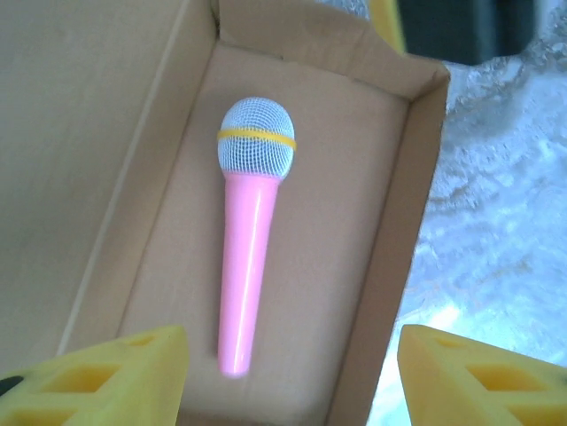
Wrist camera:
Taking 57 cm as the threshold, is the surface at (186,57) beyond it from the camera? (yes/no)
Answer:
no
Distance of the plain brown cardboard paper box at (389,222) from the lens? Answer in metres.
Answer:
The depth is 0.253 m.
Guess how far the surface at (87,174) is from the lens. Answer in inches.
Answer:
Roughly 7.1 in.
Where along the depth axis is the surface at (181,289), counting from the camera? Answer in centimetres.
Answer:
Estimated at 24.7 cm.
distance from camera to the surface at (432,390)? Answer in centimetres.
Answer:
7.1 cm from the camera.
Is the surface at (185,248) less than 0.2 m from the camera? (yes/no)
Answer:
no
